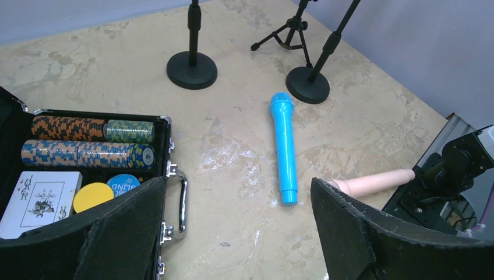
Query: How far away from the viewer does the pink microphone sit? [mm]
Result: 438
Query: Gripper needs to go left or right to reach the pink microphone?
Result: right
